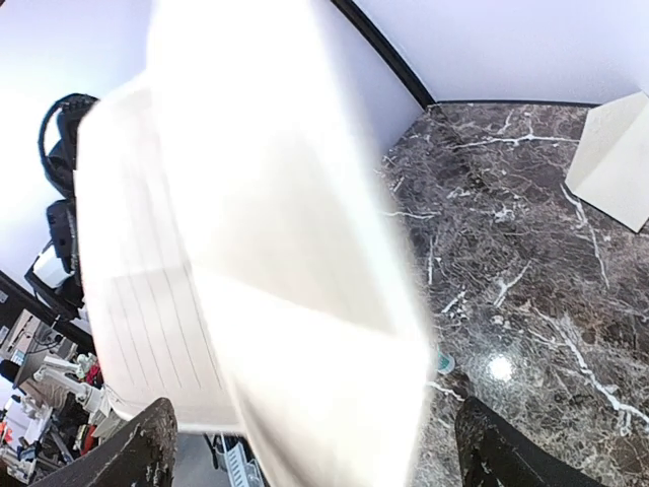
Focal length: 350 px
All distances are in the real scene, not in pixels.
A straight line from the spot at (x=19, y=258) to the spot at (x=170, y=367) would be 75.1 cm long.
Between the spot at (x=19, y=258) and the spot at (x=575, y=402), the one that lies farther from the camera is the spot at (x=19, y=258).
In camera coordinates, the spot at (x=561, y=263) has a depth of 32.6 cm.
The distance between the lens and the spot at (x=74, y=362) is 107.2 cm.
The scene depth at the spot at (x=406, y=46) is 69.8 cm.
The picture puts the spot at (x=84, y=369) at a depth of 108.4 cm.
